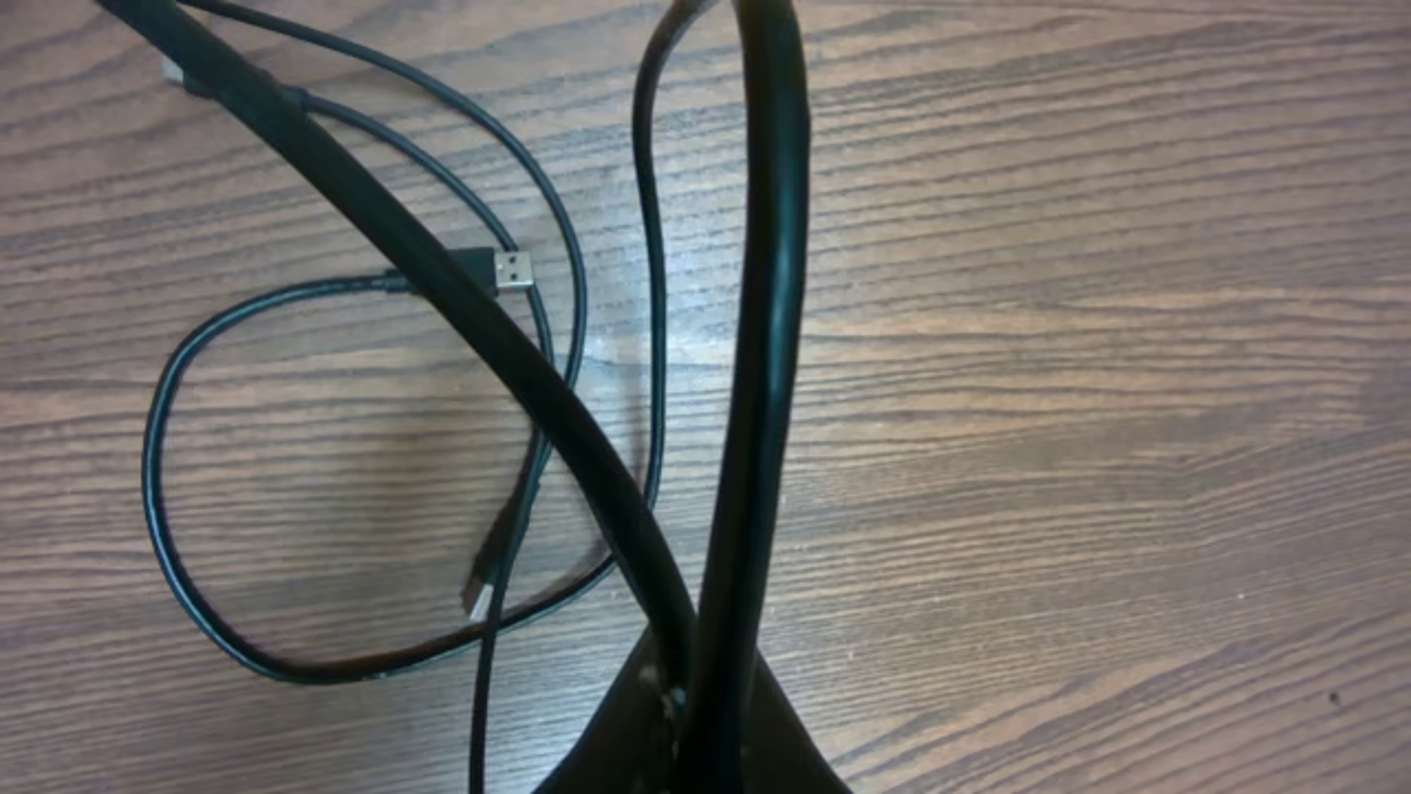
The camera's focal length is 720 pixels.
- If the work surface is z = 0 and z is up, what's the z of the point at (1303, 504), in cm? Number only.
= 0.0
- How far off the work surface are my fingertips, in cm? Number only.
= 16.8
